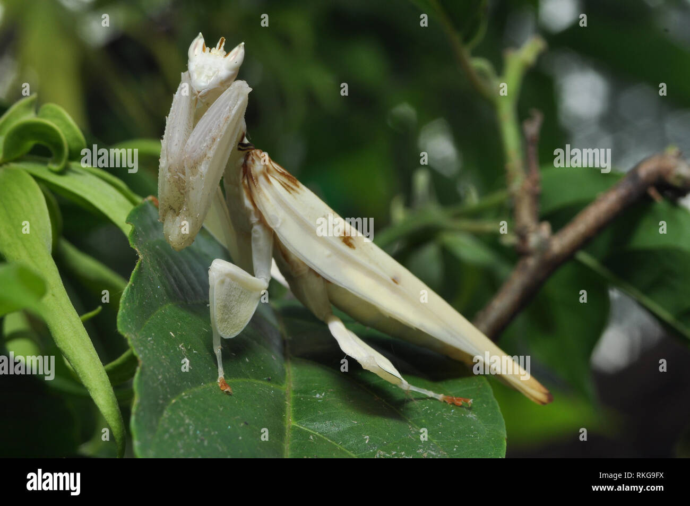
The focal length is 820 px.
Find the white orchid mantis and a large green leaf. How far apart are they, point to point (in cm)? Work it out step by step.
White orchid mantis: at (291, 235), depth ≈ 9.9 cm
Large green leaf: at (278, 376), depth ≈ 9.3 cm
Difference across the image ≈ 1.6 cm
Depth difference = 9.9 − 9.3 = 0.6 cm
Distance = √(difference across the image² + depth difference²) = √(1.6² + 0.6²) = 1.7 cm
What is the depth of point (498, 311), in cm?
12.0
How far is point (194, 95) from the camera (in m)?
0.10
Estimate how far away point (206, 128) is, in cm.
9.3
